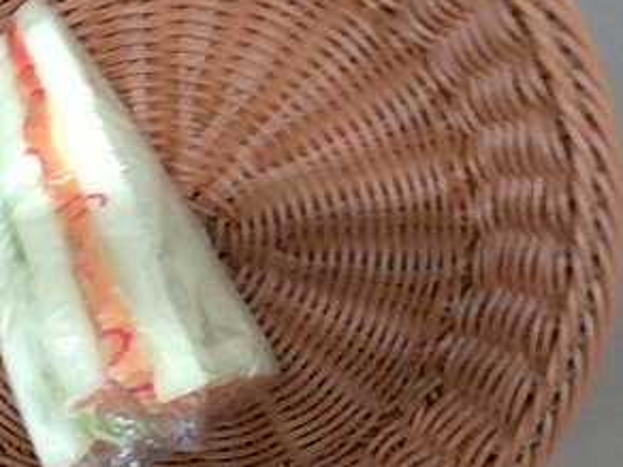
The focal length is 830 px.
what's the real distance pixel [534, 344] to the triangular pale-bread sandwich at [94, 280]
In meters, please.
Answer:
0.152 meters
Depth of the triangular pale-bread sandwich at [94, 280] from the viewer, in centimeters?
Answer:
20.3 centimeters
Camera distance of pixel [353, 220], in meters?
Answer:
0.300 meters
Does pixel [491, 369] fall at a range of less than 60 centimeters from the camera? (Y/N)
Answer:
Y
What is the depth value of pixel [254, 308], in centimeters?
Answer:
30.5 centimeters
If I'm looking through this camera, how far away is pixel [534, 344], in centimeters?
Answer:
28.0 centimeters
